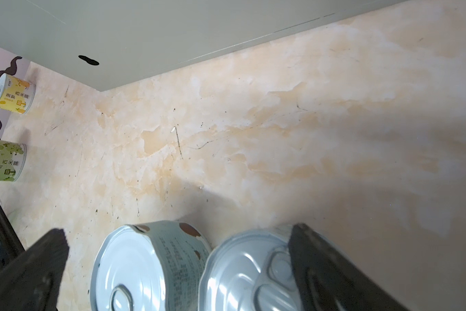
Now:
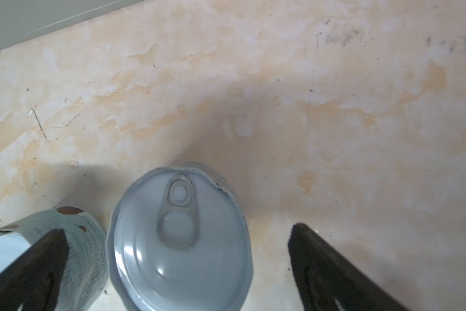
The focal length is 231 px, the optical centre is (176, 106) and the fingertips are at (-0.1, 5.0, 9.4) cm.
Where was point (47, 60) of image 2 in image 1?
[192, 86]
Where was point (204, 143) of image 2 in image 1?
[355, 217]
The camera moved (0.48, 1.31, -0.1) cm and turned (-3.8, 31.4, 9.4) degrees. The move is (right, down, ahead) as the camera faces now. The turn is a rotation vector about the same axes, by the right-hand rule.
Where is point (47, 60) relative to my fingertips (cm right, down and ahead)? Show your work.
In image 1: (192, 86)
Lens distortion: small, but non-square pixels can throw off triangulation
Depth by eye ≈ 21.8 cm
Right of the camera ≈ -12.2 cm
Down from the camera ≈ -4.0 cm
From the fingertips = (right, down, depth) − fingertips = (-12.2, -4.0, 21.8) − (-0.1, 5.0, 9.4) = (-12.1, -9.0, 12.4) cm
If I closed now, would that point be between the fingertips? no
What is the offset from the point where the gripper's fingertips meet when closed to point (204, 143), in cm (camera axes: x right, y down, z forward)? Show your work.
In image 1: (355, 217)
Lens distortion: small, but non-square pixels can throw off triangulation
Depth by eye ≈ 18.2 cm
Right of the camera ≈ 2.2 cm
Down from the camera ≈ 2.7 cm
From the fingertips = (right, down, depth) − fingertips = (2.2, 2.7, 18.2) − (-0.1, 5.0, 9.4) = (2.3, -2.3, 8.8) cm
If I closed now, would that point be between the fingertips? no
